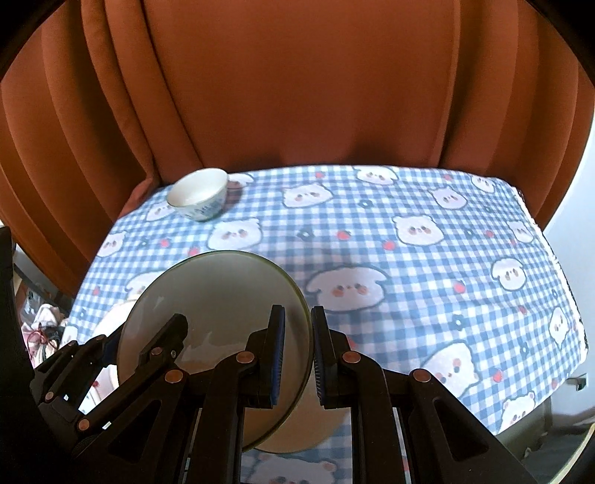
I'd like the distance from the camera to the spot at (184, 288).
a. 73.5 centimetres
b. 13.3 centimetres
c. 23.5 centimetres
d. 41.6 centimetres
b
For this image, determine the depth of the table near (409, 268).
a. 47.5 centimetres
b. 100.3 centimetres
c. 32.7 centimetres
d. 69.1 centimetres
c
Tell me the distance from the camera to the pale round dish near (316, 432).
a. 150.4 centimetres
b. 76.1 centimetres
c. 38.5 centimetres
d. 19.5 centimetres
d
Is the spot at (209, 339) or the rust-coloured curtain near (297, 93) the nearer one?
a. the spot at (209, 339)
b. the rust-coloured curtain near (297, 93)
a
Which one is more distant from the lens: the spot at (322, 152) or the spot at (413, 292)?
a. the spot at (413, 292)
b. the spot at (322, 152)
b
